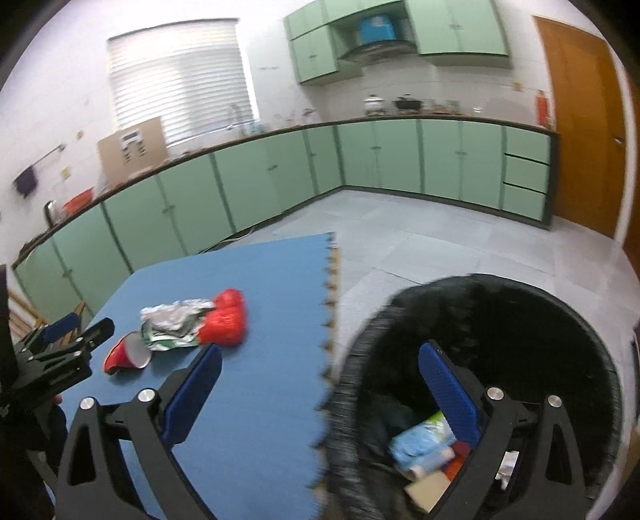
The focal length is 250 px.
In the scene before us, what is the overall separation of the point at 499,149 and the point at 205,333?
2056 millimetres

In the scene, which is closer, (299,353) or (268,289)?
(299,353)

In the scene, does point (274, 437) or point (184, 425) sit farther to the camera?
point (274, 437)

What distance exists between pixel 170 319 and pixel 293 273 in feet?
0.68

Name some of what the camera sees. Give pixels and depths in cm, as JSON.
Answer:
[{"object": "black bin", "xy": [480, 320], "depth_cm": 27.1}]

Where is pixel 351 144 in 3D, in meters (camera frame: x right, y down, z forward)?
(0.310, -1.315, 2.270)

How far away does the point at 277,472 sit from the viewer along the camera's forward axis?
149 mm

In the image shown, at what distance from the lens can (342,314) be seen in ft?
3.41

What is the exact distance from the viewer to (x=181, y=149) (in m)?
1.68

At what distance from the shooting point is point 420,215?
5.799 ft

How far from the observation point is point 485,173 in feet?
4.90

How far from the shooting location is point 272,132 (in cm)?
182.1

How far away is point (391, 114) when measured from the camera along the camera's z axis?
214.8 centimetres

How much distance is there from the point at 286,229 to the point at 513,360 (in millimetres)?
1825

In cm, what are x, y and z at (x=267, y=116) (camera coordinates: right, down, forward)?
(-58.4, -169.1, 223.7)

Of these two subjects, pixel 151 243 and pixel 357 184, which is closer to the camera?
pixel 151 243

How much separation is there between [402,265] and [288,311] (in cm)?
106.4

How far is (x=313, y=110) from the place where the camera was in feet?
8.57
